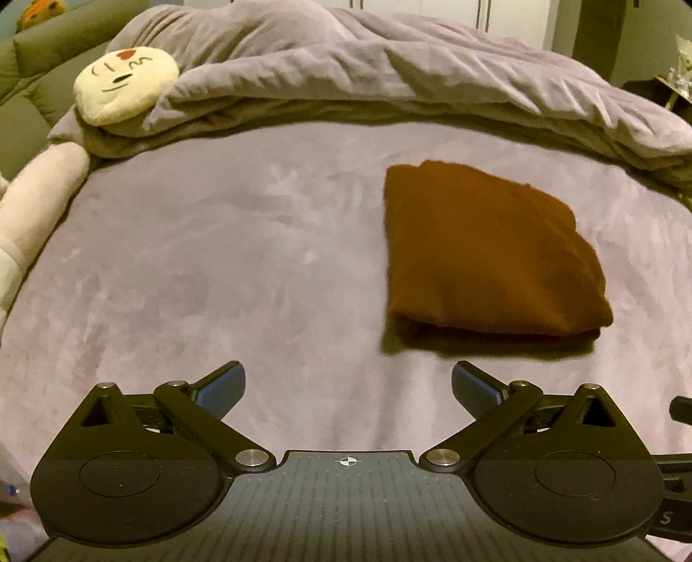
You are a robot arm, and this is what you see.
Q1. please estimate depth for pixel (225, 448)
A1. Roughly 6.4 centimeters.

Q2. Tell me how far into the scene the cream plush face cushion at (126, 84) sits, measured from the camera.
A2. Somewhere near 45.4 centimeters.

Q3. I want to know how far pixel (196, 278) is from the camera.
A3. Roughly 33.6 centimeters from the viewpoint.

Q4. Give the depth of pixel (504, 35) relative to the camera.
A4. Approximately 134.4 centimeters.

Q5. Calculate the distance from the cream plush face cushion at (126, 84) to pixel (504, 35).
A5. The distance is about 200.5 centimeters.

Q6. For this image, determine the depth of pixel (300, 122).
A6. Roughly 56.7 centimeters from the viewpoint.

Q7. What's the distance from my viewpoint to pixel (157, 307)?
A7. Estimated at 31.2 centimeters.

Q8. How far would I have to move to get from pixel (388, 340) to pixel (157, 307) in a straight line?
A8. They're about 24.8 centimeters apart.

